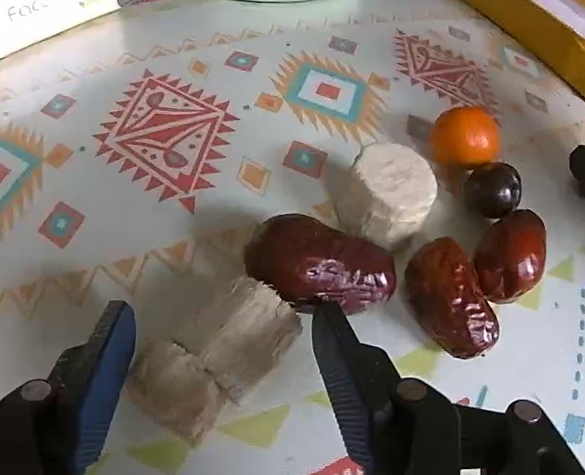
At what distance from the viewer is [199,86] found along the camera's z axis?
21.1 cm

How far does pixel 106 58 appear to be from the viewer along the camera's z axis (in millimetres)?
225

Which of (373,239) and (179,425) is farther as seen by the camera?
(373,239)

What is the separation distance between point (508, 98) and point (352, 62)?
110mm

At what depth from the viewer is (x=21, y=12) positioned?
8.08 inches

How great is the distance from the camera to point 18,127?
7.24 inches

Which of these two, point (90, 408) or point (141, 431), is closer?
point (90, 408)

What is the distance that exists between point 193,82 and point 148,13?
0.353 ft

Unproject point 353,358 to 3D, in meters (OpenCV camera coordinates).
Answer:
(0.015, 0.028, 0.092)

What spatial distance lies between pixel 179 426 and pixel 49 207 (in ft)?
0.364

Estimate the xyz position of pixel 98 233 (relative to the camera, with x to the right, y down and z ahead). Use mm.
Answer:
(-78, -1, 153)

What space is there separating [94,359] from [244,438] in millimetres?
57

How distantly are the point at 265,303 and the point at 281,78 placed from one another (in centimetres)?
15.0

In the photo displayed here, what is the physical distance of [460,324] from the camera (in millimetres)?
124

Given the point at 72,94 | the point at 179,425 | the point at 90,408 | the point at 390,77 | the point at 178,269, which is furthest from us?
the point at 390,77

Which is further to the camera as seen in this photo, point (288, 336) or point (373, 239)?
point (373, 239)

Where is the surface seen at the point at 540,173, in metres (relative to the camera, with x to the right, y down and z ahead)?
(0.141, -0.032, 0.198)

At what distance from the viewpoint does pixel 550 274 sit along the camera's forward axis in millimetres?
162

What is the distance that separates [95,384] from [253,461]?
6.0cm

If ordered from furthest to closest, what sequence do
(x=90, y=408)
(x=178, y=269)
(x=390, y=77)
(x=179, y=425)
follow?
(x=390, y=77) > (x=178, y=269) > (x=179, y=425) > (x=90, y=408)

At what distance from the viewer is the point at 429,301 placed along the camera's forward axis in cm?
13.1

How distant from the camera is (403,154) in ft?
0.491

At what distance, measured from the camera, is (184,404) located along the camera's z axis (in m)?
0.104
